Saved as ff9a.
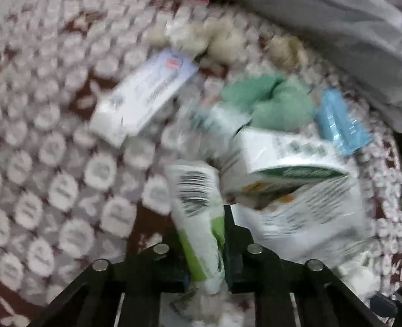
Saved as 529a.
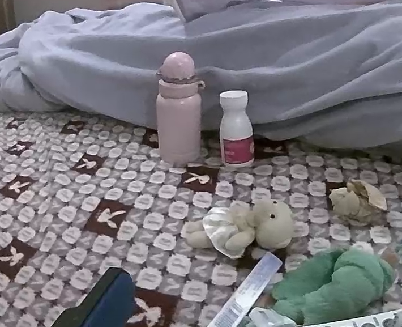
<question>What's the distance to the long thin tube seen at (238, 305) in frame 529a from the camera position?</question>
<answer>The long thin tube seen at (238, 305) in frame 529a appears at a camera distance of 258 millimetres.</answer>
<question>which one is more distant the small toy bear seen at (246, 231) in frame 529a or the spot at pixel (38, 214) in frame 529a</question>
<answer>In terms of distance to the camera, between the small toy bear seen at (246, 231) in frame 529a and the spot at pixel (38, 214) in frame 529a the larger belongs to the spot at pixel (38, 214) in frame 529a.</answer>
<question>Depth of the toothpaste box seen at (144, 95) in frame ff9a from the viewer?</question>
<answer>Seen from the camera, the toothpaste box seen at (144, 95) in frame ff9a lies at a depth of 163 millimetres.</answer>
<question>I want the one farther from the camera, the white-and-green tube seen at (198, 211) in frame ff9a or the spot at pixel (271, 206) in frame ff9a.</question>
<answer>Between the white-and-green tube seen at (198, 211) in frame ff9a and the spot at pixel (271, 206) in frame ff9a, the more distant from the lens is the spot at pixel (271, 206) in frame ff9a.</answer>
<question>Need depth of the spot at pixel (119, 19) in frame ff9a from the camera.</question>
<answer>From the lens, the spot at pixel (119, 19) in frame ff9a is about 213 millimetres away.</answer>
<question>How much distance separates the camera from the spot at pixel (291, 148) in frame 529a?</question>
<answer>From where the picture was taken, the spot at pixel (291, 148) in frame 529a is about 540 millimetres away.</answer>
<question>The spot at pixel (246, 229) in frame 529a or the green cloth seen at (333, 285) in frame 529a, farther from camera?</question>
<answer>Of the pair the spot at pixel (246, 229) in frame 529a and the green cloth seen at (333, 285) in frame 529a, the one farther out is the spot at pixel (246, 229) in frame 529a.</answer>
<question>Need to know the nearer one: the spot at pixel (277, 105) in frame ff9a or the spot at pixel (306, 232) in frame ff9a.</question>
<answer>When the spot at pixel (277, 105) in frame ff9a and the spot at pixel (306, 232) in frame ff9a are compared by distance to the camera, the closer is the spot at pixel (306, 232) in frame ff9a.</answer>
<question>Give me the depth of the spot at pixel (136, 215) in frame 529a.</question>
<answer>The spot at pixel (136, 215) in frame 529a has a depth from the camera of 434 millimetres.</answer>
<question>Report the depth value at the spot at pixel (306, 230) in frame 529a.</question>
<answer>The distance between the lens and the spot at pixel (306, 230) in frame 529a is 389 millimetres.</answer>
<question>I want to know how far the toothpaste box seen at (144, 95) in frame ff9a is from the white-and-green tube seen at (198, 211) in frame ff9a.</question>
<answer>In the real scene, the toothpaste box seen at (144, 95) in frame ff9a and the white-and-green tube seen at (198, 211) in frame ff9a are separated by 123 millimetres, point to point.</answer>
